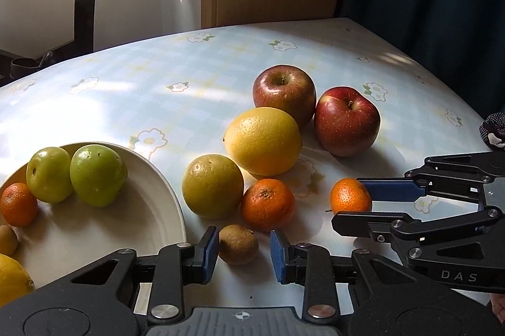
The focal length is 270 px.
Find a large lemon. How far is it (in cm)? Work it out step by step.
Pixel: (262, 140)
Opposite edges: (233, 120), (295, 160)
Size in pixels = sqrt((295 - 233)**2 + (160 - 120)**2) = 74 px
Real size ~ 5.8 cm
Depth = focal length * real size / size in pixels = 270 * 5.8 / 74 = 21.2 cm
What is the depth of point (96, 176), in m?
0.168
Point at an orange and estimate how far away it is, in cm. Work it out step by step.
Pixel: (268, 203)
Opposite edges: (240, 212), (293, 196)
Size in pixels = sqrt((293 - 240)**2 + (212 - 196)**2) = 55 px
Real size ~ 3.9 cm
Depth = focal length * real size / size in pixels = 270 * 3.9 / 55 = 19.1 cm
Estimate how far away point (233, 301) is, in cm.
16.5
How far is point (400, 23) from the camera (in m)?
0.470
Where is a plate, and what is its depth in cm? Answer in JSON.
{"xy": [70, 233], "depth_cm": 17.6}
